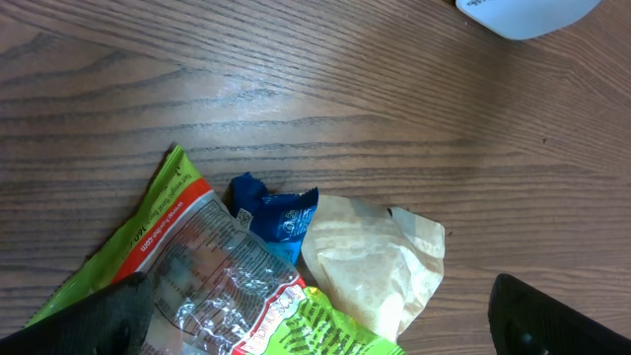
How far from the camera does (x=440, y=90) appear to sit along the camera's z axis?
261mm

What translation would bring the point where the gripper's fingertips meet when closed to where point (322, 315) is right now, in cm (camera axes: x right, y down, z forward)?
(0.4, 4.0, 7.9)

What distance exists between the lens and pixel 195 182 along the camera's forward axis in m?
0.166

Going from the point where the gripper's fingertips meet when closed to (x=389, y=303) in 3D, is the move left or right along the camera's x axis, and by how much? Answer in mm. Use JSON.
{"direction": "right", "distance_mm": 46}

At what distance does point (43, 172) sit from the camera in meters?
0.167

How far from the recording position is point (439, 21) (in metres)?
0.248

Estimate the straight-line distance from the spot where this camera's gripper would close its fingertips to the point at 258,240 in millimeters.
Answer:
85

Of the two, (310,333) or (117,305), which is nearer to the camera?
(117,305)

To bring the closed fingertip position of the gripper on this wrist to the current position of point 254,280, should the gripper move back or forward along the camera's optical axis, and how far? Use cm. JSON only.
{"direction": "forward", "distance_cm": 6.9}

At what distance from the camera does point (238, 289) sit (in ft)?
0.530

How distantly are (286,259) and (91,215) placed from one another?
0.113 meters

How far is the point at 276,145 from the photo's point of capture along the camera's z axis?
215mm

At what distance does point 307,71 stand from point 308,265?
0.416ft

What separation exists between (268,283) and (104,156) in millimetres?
115

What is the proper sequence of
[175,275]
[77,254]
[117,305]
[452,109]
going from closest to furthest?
[117,305] → [175,275] → [77,254] → [452,109]

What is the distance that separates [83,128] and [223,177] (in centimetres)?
7.9

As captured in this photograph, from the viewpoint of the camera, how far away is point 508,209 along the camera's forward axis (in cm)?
32.2

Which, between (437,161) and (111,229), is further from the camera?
(437,161)

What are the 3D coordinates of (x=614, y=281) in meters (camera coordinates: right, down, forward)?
(0.414, 0.143, 0.441)

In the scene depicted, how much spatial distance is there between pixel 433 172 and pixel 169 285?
0.216 meters

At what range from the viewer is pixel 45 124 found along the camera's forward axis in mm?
164

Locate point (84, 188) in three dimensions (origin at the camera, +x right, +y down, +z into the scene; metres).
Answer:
(-0.128, 0.006, 0.175)

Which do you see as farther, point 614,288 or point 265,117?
point 614,288

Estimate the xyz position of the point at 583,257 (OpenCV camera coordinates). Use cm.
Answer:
(33.4, 9.9, 39.7)

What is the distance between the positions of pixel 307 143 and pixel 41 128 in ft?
0.484

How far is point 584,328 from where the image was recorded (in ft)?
0.202

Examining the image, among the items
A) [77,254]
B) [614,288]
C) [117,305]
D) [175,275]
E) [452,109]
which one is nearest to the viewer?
[117,305]
